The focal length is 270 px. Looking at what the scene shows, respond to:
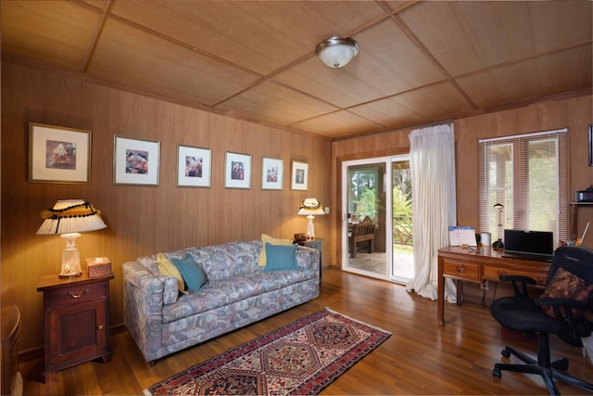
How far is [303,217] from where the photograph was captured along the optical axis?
496 cm

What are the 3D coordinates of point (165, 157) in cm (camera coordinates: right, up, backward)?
(-155, 48, -325)

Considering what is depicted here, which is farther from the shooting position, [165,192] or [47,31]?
[165,192]

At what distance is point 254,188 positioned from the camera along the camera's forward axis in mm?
4172

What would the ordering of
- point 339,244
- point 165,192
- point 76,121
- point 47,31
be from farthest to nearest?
point 339,244 → point 165,192 → point 76,121 → point 47,31

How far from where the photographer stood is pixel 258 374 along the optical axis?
2207mm

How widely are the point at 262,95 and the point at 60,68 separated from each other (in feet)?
6.19

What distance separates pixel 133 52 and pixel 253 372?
9.13ft

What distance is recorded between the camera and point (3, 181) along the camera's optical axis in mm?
2314

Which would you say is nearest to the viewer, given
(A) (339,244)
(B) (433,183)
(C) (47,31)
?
(C) (47,31)

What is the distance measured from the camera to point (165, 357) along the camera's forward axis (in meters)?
2.44

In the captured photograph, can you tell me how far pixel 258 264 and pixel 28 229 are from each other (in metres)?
2.29

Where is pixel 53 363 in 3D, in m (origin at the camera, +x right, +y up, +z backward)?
(-1.90, -1.29, -2.14)

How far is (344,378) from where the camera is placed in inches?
85.1

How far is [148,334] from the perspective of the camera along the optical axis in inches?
89.6

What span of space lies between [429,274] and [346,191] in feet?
6.71

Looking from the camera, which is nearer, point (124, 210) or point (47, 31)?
point (47, 31)

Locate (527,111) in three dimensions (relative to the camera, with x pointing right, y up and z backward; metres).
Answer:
(2.77, 1.03, -3.29)

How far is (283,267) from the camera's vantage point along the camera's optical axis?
3523 mm

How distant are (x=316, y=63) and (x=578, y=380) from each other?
3167mm

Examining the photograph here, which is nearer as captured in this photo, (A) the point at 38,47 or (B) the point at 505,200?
(A) the point at 38,47

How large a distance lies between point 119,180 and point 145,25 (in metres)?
1.65

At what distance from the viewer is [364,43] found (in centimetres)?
210
